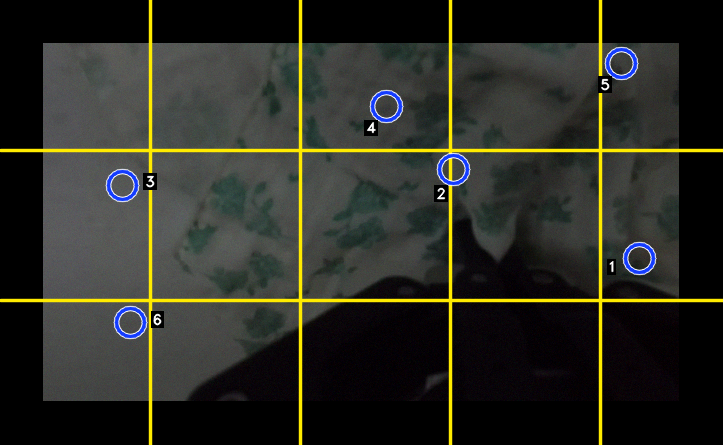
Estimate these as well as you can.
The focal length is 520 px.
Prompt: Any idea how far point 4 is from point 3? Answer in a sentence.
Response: As the crow flies, point 4 to point 3 is 0.094 metres.

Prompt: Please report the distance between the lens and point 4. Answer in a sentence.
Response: Seen from the camera, point 4 lies at a depth of 0.147 metres.

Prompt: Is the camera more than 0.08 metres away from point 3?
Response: yes

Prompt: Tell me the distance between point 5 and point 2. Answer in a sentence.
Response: Between point 5 and point 2, the distance is 0.053 metres.

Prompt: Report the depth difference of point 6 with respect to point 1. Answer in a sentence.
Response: The range offset of point 6 beyond point 1 is 0.058 metres.

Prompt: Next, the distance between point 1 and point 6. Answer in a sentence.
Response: The vector from point 1 to point 6 has a length of 0.190 metres.

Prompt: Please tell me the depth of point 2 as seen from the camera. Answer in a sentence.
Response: The distance between the camera and point 2 comes out to 0.150 metres.

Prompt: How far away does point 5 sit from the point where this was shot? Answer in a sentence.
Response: The range from the camera to point 5 is 0.135 metres.

